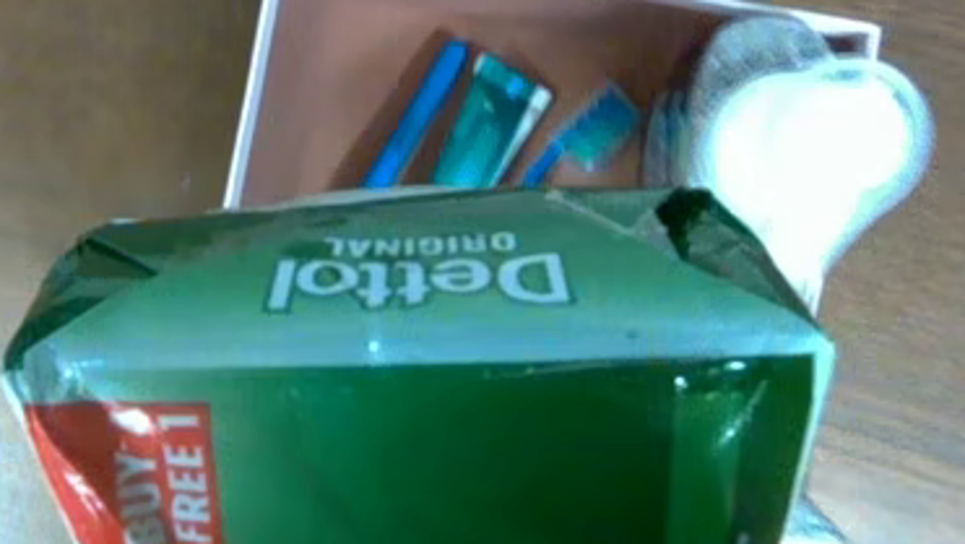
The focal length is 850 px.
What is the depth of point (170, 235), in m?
0.074
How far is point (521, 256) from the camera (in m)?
0.066
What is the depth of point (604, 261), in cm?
6.4
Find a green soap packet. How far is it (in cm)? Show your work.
Pixel: (417, 420)
Endpoints: (42, 462), (802, 462)
Size in pixels = 802 - 42 = 760 px
True size: about 5.2 cm
Depth = focal length * true size / size in pixels = 850 * 5.2 / 760 = 5.8 cm
